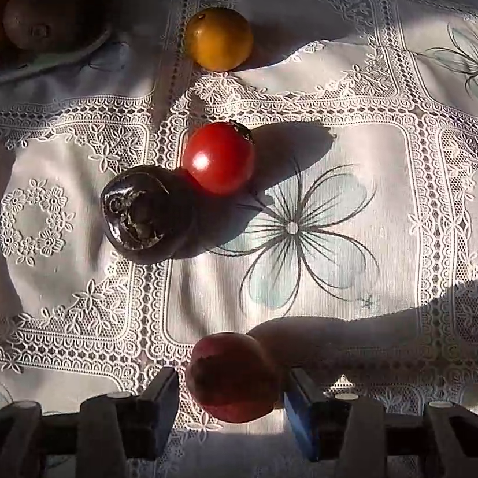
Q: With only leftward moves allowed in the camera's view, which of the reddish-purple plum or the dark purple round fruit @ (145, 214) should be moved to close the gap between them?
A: The reddish-purple plum.
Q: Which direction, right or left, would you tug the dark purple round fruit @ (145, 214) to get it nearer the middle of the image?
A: Right.
